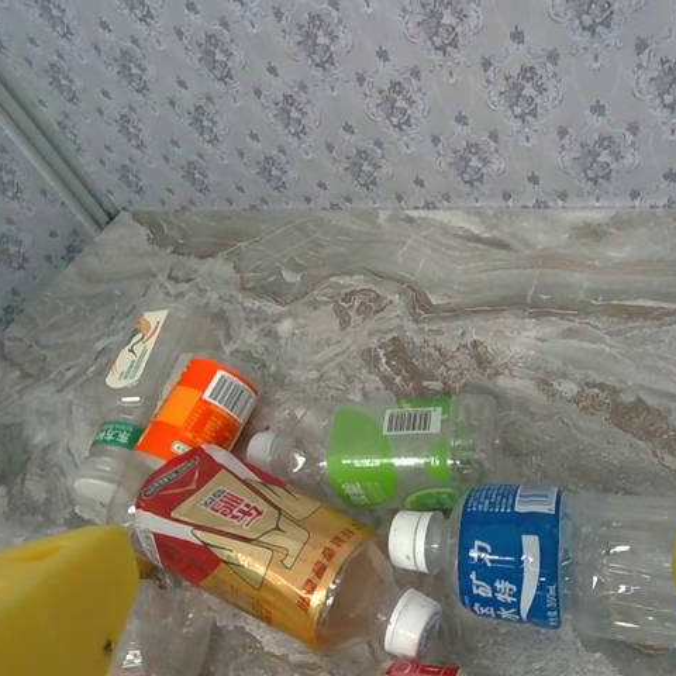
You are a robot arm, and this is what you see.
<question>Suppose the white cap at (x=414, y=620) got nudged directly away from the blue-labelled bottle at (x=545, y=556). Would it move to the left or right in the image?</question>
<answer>Left</answer>
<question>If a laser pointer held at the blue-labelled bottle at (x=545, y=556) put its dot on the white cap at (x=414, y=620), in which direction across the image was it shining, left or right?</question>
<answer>Left</answer>
